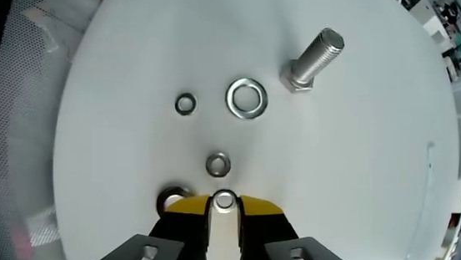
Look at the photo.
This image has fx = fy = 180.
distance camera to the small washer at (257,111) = 14.1 cm
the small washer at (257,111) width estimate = 3.4 cm
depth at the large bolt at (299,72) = 12.6 cm
